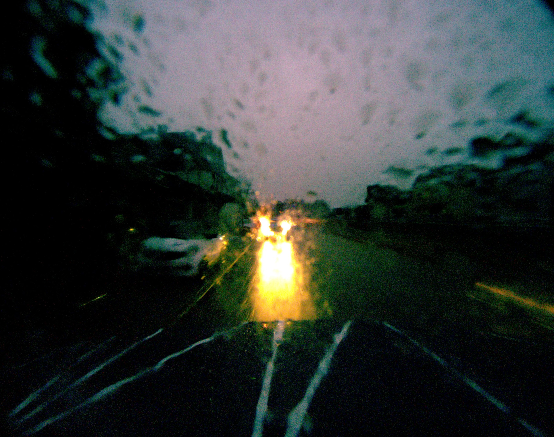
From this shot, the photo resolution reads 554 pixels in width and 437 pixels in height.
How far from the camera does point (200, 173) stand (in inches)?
656

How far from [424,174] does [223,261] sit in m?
40.4

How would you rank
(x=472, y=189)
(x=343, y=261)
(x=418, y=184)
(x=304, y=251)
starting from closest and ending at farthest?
(x=343, y=261), (x=304, y=251), (x=472, y=189), (x=418, y=184)

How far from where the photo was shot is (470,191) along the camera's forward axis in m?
29.0

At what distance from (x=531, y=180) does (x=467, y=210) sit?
1048 cm

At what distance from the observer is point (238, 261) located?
26.5 feet

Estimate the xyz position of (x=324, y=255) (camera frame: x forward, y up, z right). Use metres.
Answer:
(9.03, -1.67, 2.11)

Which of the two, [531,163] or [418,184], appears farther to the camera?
[418,184]

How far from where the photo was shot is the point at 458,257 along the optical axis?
247 inches

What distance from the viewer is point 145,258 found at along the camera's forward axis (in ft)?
15.4

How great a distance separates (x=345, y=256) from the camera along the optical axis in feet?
27.9

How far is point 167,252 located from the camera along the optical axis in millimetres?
4795

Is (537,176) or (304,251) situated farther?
(537,176)

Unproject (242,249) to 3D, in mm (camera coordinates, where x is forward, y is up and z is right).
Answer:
(10945, -1680, -1906)

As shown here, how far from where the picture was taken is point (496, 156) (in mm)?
22706

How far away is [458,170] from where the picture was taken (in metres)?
32.3

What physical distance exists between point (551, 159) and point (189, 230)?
30358mm

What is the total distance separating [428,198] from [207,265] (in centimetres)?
4065

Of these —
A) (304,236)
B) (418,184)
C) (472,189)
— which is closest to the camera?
(304,236)

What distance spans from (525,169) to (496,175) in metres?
2.92

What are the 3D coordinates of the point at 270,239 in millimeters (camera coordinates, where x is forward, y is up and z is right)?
(15020, -1574, -518)

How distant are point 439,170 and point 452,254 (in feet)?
112

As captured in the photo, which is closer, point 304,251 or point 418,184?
point 304,251
